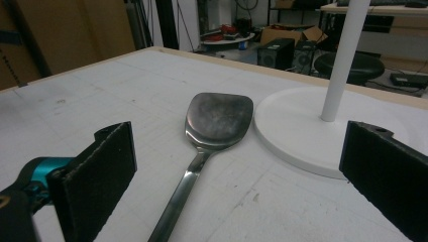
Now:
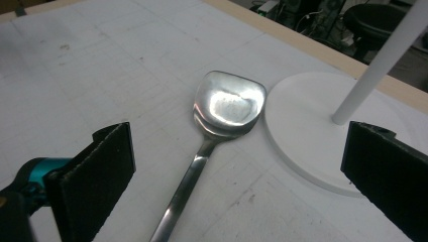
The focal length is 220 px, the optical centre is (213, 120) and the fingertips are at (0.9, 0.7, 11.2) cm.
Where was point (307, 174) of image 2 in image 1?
[310, 166]
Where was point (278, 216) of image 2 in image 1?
[288, 210]
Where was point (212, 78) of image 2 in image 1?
[199, 99]
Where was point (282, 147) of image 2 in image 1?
[277, 145]
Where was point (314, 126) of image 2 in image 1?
[305, 126]
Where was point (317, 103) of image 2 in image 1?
[303, 109]
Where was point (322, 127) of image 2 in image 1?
[313, 126]
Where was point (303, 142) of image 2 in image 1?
[298, 139]
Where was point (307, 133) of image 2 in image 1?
[300, 132]
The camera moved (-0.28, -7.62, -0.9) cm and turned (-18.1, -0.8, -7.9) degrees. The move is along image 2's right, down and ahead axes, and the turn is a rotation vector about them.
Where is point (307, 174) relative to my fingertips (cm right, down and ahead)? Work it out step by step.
Same point in image 1: (310, 166)
Lens distortion: small
Without the rotation = (310, 166) rotated by (18.1, 0.8, 7.9) degrees = (309, 109)
Disparity in y = 109 - 174 = -65 px
Pixels from centre = 109 - 120 = -11 px
Depth = (focal length * move down - pixels from centre * move ahead) / disparity = (220 * (-7.62) - (-11) * (-0.9)) / (-65) = (-1676.4 - 9.9) / (-65) = -1686.3 / (-65) = 25.9 cm
Right of the camera = (x - centre x) * depth / focal length = (307 - 213) * 25.9 / 220 = 11.1 cm
Down from the camera = (y - centre y) * depth / focal length = (174 - 120) * 25.9 / 220 = 6.4 cm
From the fingertips = (right, down, depth) - fingertips = (11.1, 6.4, 25.9) - (0.9, 0.7, 11.2) = (10.2, 5.7, 14.7) cm
Between the fingers? no
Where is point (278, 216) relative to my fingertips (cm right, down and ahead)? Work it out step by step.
Same point in image 1: (288, 210)
Lens distortion: small
Without the rotation = (288, 210) rotated by (18.1, 0.8, 7.9) degrees = (278, 145)
Disparity in y = 145 - 216 = -71 px
Pixels from centre = 145 - 120 = 25 px
Depth = (focal length * move down - pixels from centre * move ahead) / disparity = (220 * (-7.62) - 25 * (-0.9)) / (-71) = (-1676.4 - (-22.5)) / (-71) = -1653.9 / (-71) = 23.3 cm
Right of the camera = (x - centre x) * depth / focal length = (278 - 213) * 23.3 / 220 = 6.9 cm
Down from the camera = (y - centre y) * depth / focal length = (216 - 120) * 23.3 / 220 = 10.2 cm
From the fingertips = (right, down, depth) - fingertips = (6.9, 10.2, 23.3) - (0.9, 0.7, 11.2) = (6.0, 9.5, 12.1) cm
Between the fingers? no
